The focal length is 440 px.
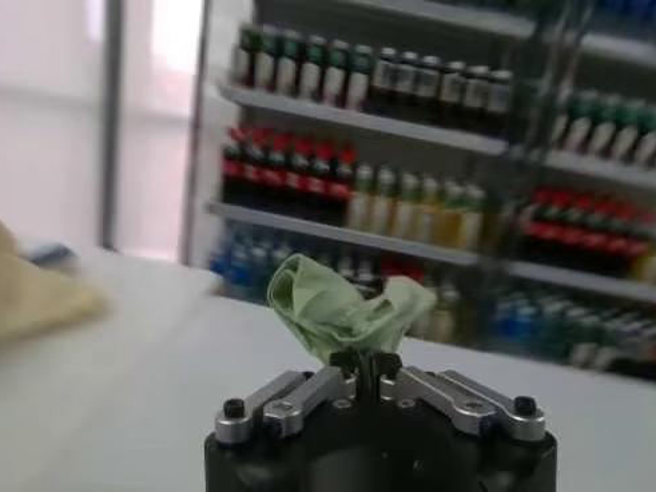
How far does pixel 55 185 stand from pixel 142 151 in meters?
0.457

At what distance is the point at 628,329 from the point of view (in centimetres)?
146.5

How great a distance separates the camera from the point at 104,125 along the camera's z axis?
6.763ft

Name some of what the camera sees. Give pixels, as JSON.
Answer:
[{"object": "pinched tuft", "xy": [338, 310]}]

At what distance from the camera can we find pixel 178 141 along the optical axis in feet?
6.898

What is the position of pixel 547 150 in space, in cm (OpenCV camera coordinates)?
(62.6, -27.2, 124.2)

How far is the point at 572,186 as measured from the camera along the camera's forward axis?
5.429 feet

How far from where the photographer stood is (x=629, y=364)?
1.481 metres

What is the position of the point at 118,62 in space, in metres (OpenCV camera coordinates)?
(-0.937, -0.820, 1.994)

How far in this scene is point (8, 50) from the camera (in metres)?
1.984

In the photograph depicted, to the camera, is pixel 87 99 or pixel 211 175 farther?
pixel 87 99

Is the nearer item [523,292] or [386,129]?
[386,129]

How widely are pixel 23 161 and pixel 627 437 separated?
8.217 ft

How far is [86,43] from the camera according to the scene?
196.4 cm

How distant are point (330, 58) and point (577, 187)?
3.454 feet

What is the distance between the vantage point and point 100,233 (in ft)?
7.248

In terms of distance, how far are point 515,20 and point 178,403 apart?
4.584ft

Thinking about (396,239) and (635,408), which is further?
(396,239)
